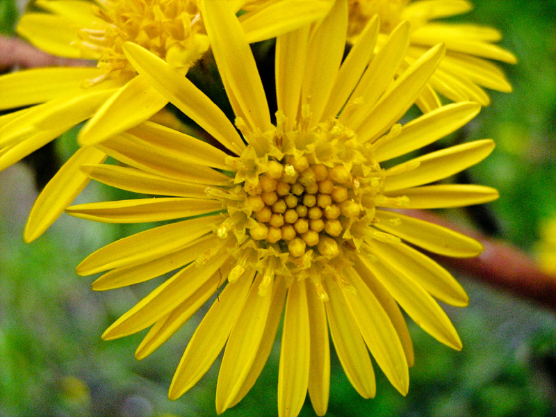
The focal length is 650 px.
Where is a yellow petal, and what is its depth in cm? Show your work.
Position in the image: (144, 210)
Endpoints: (68, 213), (222, 207)
Apparent size = √((222 - 68)² + (213 - 207)²) = 154 px
Physical size ≈ 1.1 cm
Distance from the camera = focal length · physical size / apparent size = 650 · 1.1 / 154 = 4.6 cm
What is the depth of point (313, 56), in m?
0.046
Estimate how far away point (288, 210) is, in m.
0.051
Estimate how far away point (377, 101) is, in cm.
4.8
